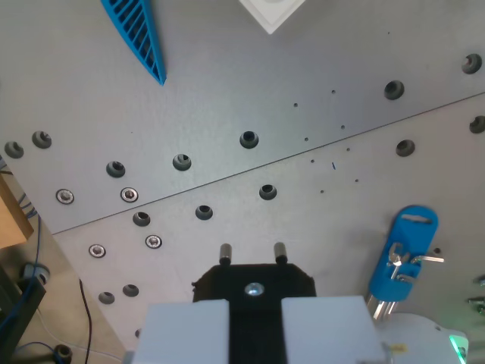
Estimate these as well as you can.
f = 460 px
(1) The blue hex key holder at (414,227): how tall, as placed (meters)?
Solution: I'd say 0.023 m.
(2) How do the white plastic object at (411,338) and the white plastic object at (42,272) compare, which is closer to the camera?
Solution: The white plastic object at (411,338) is closest.
